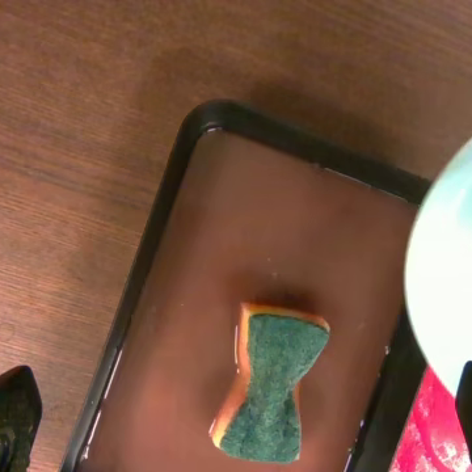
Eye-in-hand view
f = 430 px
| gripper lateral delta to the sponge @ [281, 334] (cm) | right by 1.8 |
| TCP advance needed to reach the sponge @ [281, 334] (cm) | 13.5 |
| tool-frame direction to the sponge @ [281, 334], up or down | down |
